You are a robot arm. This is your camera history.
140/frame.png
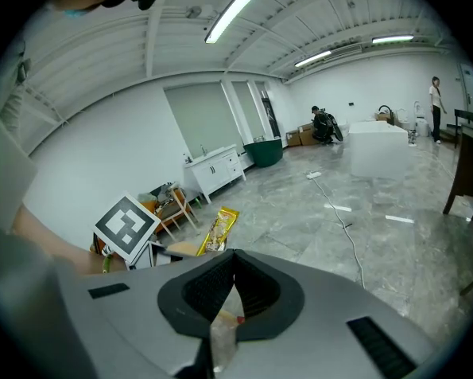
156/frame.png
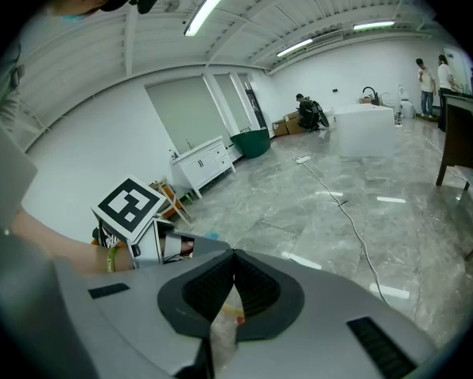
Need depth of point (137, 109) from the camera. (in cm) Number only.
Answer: 160
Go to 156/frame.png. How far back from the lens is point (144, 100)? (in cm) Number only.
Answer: 164
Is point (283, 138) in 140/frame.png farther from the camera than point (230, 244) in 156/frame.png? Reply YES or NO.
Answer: YES
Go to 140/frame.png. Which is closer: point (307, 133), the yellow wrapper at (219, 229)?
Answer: yellow wrapper at (219, 229)
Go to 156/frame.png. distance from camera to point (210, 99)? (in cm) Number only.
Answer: 266
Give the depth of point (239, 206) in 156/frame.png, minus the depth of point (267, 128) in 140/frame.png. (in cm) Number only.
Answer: -216
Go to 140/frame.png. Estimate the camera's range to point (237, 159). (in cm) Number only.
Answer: 242
